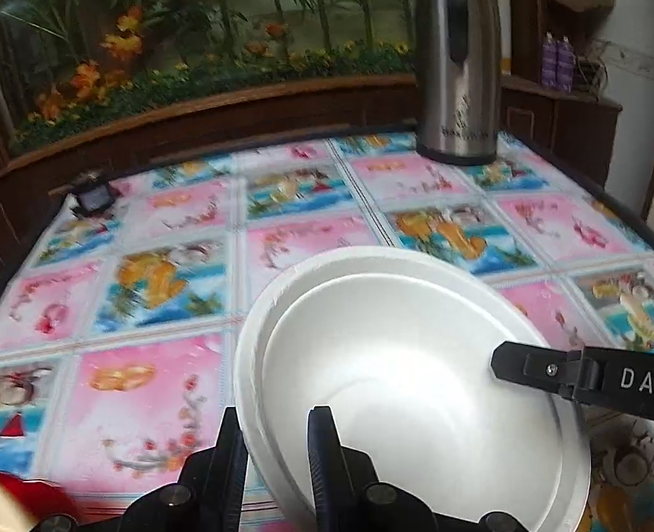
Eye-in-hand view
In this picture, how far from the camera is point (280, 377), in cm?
I'd estimate 15.0 centimeters.

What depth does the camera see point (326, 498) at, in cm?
Around 7.6 centimeters.

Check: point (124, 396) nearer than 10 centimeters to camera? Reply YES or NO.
NO

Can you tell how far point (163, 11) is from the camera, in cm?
It's 99.3 centimeters away.

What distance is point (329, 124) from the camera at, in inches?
Roughly 49.9 inches from the viewpoint.

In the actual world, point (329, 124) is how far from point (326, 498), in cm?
Close to 130.0 centimeters.

